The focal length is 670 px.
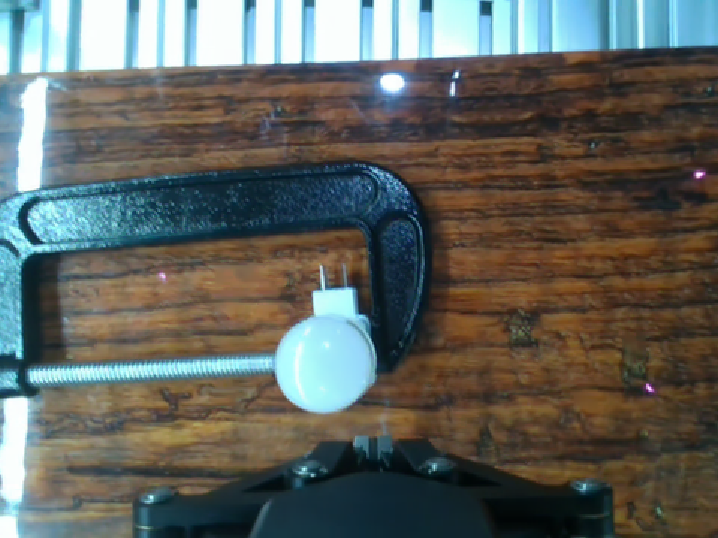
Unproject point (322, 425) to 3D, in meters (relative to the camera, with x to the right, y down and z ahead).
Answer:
(-0.024, 0.102, 0.444)

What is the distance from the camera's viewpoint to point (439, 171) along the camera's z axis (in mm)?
447

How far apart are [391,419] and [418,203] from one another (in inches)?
5.57

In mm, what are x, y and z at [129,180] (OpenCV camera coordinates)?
(-150, -58, 448)

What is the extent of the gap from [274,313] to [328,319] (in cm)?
11.5

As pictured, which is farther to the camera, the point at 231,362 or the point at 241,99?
the point at 241,99

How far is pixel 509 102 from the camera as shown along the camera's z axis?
0.447 metres

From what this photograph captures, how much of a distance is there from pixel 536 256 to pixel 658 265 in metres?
0.079

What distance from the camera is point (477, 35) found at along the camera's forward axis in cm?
45.2

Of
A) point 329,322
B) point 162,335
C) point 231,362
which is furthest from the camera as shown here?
point 162,335

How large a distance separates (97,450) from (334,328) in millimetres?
215

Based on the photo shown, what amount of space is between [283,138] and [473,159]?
0.420 ft

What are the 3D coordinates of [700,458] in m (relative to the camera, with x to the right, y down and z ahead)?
(0.219, 0.121, 0.426)

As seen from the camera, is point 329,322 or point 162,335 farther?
point 162,335

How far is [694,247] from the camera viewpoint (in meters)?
0.433

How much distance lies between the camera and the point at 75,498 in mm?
452

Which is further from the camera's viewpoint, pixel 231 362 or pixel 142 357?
pixel 142 357

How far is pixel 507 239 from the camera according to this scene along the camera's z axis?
442mm

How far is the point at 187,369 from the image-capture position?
0.427 m

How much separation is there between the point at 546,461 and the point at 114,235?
1.035 feet

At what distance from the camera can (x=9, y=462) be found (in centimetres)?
45.6

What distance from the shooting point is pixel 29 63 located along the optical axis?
18.50 inches

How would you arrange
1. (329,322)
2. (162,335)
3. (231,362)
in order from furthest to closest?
(162,335) > (231,362) > (329,322)
